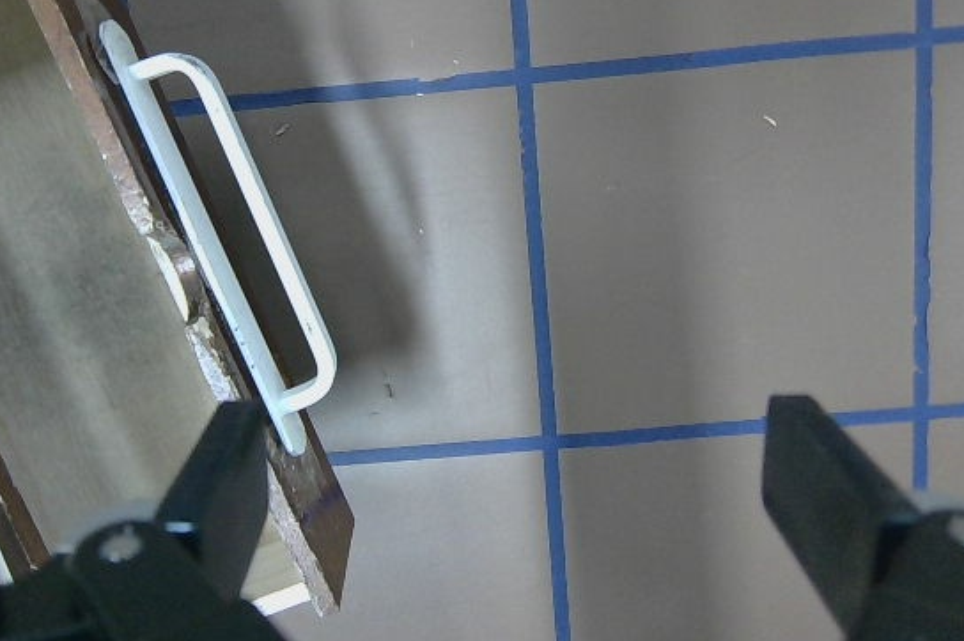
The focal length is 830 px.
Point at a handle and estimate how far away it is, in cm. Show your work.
Pixel: (284, 402)
Endpoints: (157, 55), (311, 405)
Size in pixels = sqrt((311 - 157)^2 + (405 - 55)^2) = 382 px
Actual size: about 16.7 cm
Distance from the camera = focal length * actual size / size in pixels = 830 * 16.7 / 382 = 36.3 cm
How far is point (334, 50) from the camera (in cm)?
50.1
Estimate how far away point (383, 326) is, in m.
0.533
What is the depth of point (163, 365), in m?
0.461
